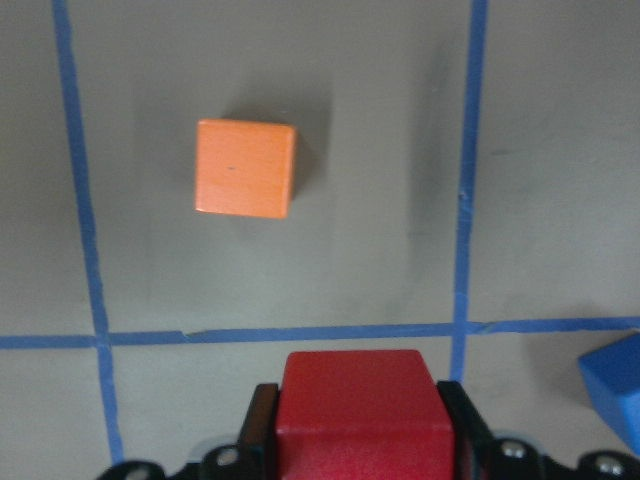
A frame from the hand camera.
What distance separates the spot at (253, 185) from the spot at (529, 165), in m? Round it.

0.17 m

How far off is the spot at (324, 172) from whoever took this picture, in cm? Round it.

29 cm

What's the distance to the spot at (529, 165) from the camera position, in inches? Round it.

12 in

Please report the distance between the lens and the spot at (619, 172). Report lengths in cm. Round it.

30 cm

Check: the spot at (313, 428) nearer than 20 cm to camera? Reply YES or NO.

YES

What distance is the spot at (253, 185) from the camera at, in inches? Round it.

10 in

